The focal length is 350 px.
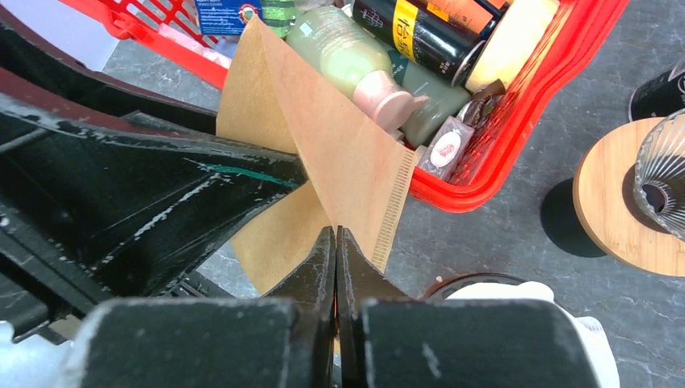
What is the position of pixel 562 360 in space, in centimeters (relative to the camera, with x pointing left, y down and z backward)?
(-2.0, 1.5, -3.1)

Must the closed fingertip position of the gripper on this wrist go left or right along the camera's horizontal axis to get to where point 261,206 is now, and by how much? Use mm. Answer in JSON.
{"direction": "left", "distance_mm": 30}

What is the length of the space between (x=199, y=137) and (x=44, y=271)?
58mm

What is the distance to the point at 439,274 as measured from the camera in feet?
1.356

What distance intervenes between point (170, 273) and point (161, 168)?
0.133 ft

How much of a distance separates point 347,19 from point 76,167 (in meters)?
0.366

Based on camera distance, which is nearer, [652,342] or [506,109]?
[506,109]

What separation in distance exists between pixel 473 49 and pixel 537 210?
200 millimetres

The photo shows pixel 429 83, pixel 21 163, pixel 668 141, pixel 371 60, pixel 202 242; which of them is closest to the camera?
pixel 21 163

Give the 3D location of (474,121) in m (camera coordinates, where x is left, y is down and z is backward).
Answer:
(-0.123, -0.067, -0.320)

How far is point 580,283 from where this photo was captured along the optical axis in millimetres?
381

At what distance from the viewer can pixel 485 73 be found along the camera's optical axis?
1.108 feet

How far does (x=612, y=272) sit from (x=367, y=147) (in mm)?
372

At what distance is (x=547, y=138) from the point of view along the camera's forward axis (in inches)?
16.44

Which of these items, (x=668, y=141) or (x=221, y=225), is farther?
(x=668, y=141)

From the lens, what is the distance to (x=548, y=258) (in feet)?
1.287

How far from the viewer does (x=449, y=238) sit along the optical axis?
0.419 metres

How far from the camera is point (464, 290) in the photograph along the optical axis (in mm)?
207

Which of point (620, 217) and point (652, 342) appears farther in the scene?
point (652, 342)

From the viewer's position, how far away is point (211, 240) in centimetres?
13.2

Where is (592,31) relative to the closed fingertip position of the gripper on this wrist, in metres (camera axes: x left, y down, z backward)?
(-0.146, -0.111, -0.048)

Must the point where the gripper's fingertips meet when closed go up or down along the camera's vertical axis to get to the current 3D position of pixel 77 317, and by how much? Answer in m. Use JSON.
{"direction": "down", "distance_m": 0.021}

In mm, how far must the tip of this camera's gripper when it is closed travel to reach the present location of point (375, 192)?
31

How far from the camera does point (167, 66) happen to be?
560 millimetres

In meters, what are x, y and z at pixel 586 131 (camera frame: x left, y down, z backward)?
(-0.291, -0.075, -0.409)

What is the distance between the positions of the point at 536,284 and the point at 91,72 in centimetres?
23.5

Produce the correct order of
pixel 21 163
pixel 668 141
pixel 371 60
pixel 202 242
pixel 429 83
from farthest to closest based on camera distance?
1. pixel 429 83
2. pixel 371 60
3. pixel 668 141
4. pixel 202 242
5. pixel 21 163
